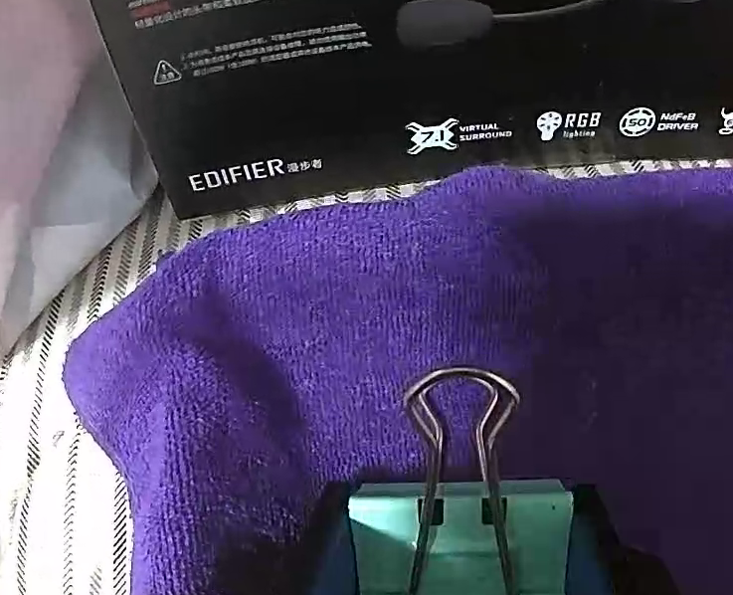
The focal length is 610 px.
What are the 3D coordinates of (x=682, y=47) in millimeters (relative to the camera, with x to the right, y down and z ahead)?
(86, -73, 145)

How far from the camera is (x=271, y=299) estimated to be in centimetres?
12.7

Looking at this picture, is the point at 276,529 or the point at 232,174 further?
the point at 232,174

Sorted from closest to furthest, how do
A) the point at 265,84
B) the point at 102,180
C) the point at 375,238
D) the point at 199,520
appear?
the point at 199,520 < the point at 375,238 < the point at 265,84 < the point at 102,180

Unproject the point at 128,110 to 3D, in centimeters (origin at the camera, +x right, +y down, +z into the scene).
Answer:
(-7.2, -5.6, 16.8)

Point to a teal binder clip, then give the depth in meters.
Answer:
(460,555), 0.102 meters

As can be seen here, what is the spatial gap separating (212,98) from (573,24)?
95 mm

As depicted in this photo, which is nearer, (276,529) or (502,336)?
(276,529)

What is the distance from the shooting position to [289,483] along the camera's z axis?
11.6 centimetres

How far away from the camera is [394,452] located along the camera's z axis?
5.01 inches

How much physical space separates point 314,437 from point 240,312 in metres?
0.030

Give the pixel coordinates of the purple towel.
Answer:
(719,401)

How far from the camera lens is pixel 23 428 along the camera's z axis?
0.154 meters

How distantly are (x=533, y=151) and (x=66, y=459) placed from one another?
0.523 feet

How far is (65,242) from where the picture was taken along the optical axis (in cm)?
16.8

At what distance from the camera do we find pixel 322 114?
160 mm

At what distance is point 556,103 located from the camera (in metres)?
0.161

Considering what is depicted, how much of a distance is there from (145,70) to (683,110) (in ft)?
0.506

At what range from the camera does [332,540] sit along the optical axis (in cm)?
9.5
